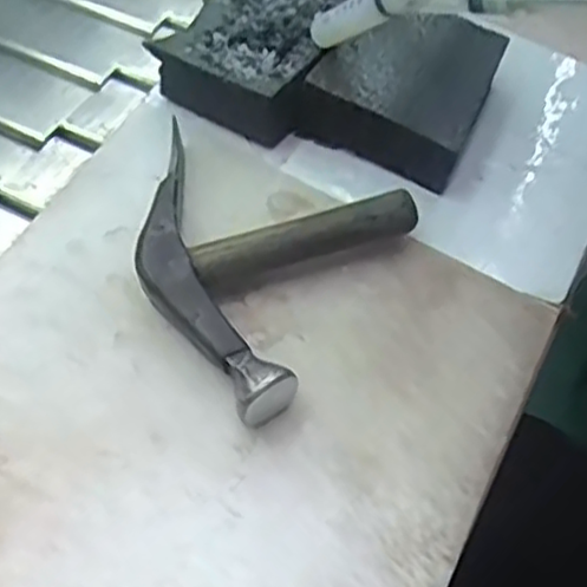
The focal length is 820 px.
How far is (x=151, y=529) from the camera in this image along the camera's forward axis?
12.63 inches

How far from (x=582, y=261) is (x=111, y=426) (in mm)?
242

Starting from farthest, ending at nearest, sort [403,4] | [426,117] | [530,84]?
[530,84] > [426,117] > [403,4]

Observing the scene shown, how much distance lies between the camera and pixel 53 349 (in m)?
0.366

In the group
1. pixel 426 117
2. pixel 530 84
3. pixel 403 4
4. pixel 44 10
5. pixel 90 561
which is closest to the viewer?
pixel 90 561

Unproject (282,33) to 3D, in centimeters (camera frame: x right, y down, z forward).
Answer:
(-0.6, -14.1, 45.2)

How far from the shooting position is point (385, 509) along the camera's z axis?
32.8cm

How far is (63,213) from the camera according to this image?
41.3cm

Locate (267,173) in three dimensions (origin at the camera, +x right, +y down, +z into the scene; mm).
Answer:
(-14, -63, 434)

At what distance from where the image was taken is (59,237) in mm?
403

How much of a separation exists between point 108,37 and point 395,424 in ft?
1.255

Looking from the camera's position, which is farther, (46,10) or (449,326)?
(46,10)

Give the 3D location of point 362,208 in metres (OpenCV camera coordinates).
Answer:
(0.032, -0.040, 0.390)

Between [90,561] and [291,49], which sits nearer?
[90,561]

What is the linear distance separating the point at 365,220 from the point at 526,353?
0.310ft

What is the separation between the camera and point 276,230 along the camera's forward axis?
380mm

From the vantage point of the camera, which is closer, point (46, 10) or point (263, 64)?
point (263, 64)

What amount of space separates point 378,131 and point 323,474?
0.182 metres

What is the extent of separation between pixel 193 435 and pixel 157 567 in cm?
5.7

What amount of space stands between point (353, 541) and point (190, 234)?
17.4 centimetres

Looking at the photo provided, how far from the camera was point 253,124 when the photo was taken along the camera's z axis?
1.435ft

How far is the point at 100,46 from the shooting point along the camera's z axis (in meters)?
0.591

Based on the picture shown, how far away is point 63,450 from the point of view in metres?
0.336
